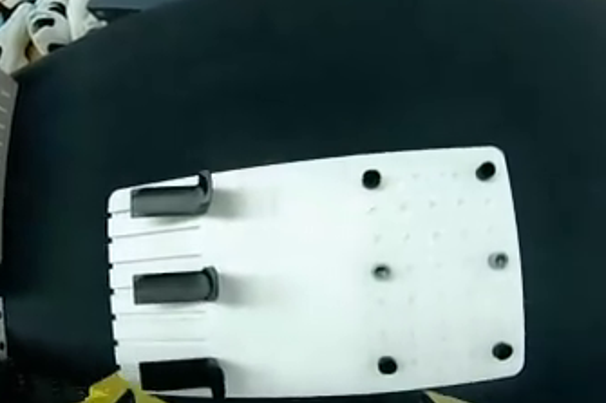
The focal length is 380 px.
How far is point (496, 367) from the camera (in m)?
0.219
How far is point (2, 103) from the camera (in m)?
0.314
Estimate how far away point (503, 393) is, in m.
0.223
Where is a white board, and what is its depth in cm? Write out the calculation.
Position in the image: (303, 322)
Edge pixels: (304, 164), (325, 394)
Apparent size = sqrt((325 - 304)^2 + (394 - 164)^2) = 231 px
Real size: about 15.6 cm
Depth = focal length * real size / apparent size = 380 * 15.6 / 231 = 25.7 cm
